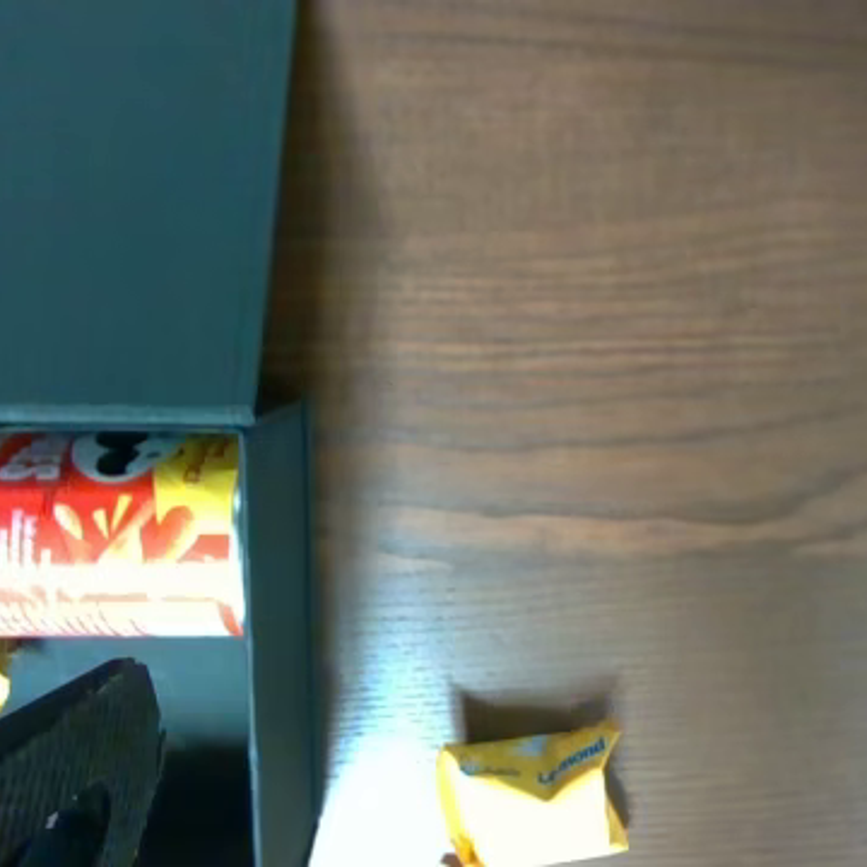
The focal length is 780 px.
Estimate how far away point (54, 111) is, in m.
0.239
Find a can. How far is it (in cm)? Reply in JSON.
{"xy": [63, 528], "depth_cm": 22.8}
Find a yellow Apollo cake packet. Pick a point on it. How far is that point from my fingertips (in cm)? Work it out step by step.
Where the fingertips would meet: pixel (523, 716), depth ≈ 9.5 cm
Yellow Apollo cake packet: pixel (528, 810), depth ≈ 29.5 cm
Ahead = object depth - fingertip depth = 29.5 - 9.5 = 20.0 cm
Right of the fingertips ≈ 0.2 cm
Down from the fingertips ≈ 10.9 cm
Straight-line distance = √(ahead² + right² + down²) = √(20.0² + 0.2² + 10.9²) = 22.8 cm
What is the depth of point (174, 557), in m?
0.231
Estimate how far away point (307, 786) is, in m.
0.300
